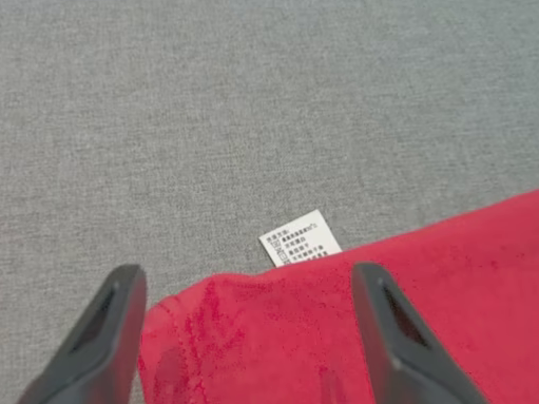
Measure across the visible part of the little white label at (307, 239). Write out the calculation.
Actual size ≈ 2.5 cm
Edge pixels: (271, 257), (329, 229)
Size in pixels = √((329 − 271)² + (257 − 229)²) = 64 px
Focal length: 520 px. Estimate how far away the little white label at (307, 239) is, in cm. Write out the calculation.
Distance from the camera = focal length × actual size ÷ size in pixels = 520 × 2.5 ÷ 64 = 20.3 cm
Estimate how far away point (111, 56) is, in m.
0.24
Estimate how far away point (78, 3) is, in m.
0.26
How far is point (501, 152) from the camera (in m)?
0.22
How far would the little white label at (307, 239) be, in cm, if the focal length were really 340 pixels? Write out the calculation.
Distance from the camera = focal length × actual size ÷ size in pixels = 340 × 2.5 ÷ 64 = 13.3 cm
